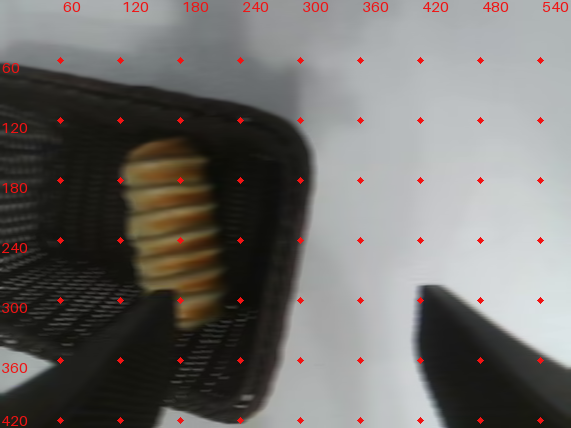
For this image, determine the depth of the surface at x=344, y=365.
About 291 millimetres
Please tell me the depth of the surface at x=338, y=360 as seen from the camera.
About 292 millimetres
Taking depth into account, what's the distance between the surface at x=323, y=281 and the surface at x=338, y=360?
About 52 millimetres
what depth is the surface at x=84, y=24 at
About 315 millimetres
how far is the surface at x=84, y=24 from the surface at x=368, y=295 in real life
About 262 millimetres
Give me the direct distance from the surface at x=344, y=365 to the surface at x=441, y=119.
About 161 millimetres
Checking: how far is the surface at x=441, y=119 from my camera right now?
About 262 millimetres
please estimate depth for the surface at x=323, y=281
About 288 millimetres
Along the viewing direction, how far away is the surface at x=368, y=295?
About 283 millimetres
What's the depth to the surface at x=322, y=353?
About 294 millimetres
